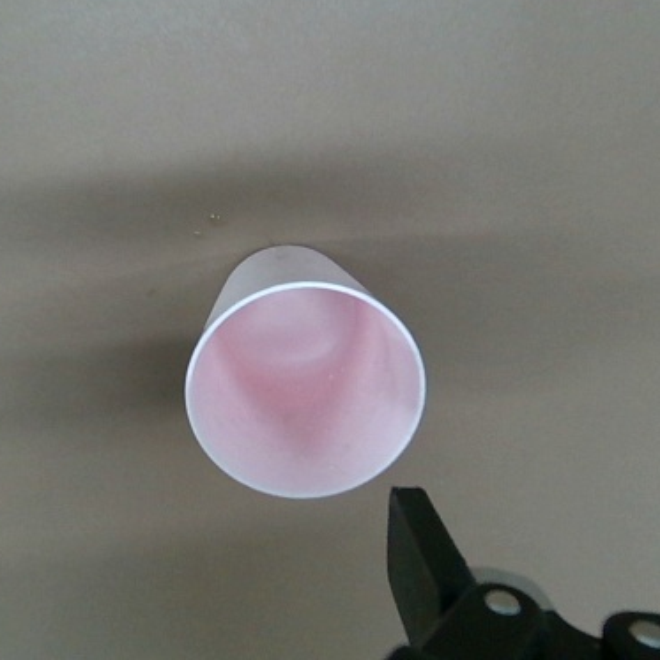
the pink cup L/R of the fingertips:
Right
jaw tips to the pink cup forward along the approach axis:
12.5 cm
